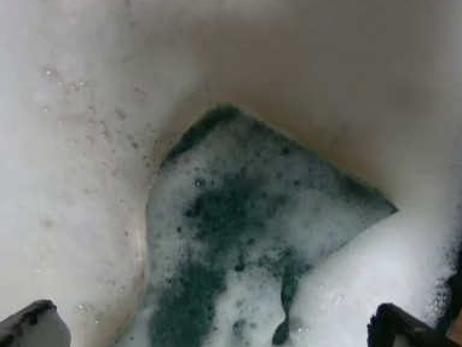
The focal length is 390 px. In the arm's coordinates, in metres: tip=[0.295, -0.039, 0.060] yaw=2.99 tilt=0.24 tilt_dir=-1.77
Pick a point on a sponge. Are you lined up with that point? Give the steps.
Sponge: pixel (236, 256)
Going straight down, the gripper lands at: (210, 250)
Offset right in the picture ≈ 0.010 m
Offset up in the picture ≈ -0.003 m
Picture right, in the arm's axes = (cos(yaw), sin(yaw)) = (cos(2.99), sin(2.99)) = (-0.989, 0.151)
Picture up, in the arm's axes = (-sin(yaw), cos(yaw)) = (-0.151, -0.989)
Move = offset right · picture right + offset up · picture up = 0.010 · (-0.989, 0.151) + (-0.003) · (-0.151, -0.989) = (-0.009, 0.004) m
Goal = tip + move = (0.295, -0.039) + (-0.009, 0.004) = (0.286, -0.035) m
Length of the move = √((-0.009)² + 0.004²) = 0.010 m
Lined up (within 0.02 m)? 0.010 < 0.02, so yes
